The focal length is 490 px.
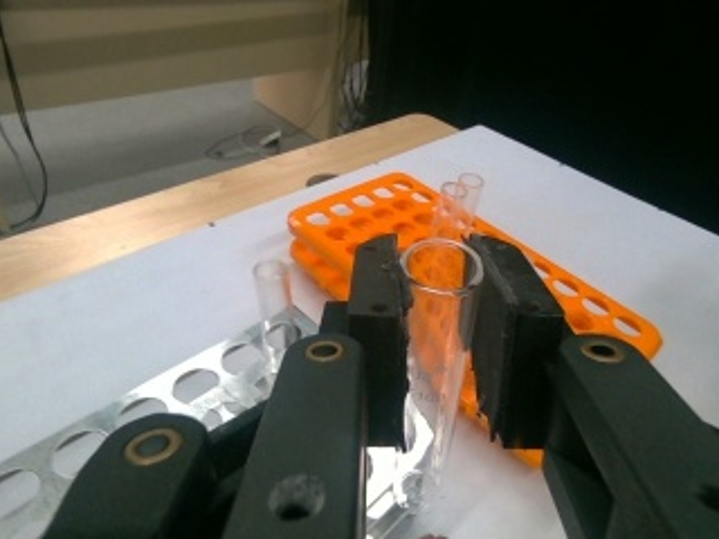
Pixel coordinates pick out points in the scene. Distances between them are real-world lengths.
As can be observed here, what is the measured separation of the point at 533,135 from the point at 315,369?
1313mm

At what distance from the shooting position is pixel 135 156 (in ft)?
6.010

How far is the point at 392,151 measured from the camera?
0.605m

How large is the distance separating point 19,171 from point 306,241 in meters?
1.431

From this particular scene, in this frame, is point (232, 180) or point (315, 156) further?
point (315, 156)

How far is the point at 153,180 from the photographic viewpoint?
5.635ft

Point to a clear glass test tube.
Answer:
(437, 371)

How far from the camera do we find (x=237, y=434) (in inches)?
2.80

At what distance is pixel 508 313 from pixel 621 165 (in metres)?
1.173

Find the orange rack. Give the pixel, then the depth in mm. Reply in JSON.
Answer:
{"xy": [583, 308], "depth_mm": 308}

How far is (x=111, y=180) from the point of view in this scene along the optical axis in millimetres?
1693

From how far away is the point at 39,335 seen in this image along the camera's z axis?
31.7 centimetres

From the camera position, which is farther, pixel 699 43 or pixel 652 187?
pixel 652 187

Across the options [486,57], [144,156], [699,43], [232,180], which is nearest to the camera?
[232,180]

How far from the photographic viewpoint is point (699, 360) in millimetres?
348

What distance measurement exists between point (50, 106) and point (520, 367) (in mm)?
1586

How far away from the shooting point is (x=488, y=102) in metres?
1.324

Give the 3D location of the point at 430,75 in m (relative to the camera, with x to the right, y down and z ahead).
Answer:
(0.209, -0.571, 1.422)

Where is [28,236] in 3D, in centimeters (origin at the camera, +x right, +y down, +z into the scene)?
(-27.8, -2.7, 42.1)
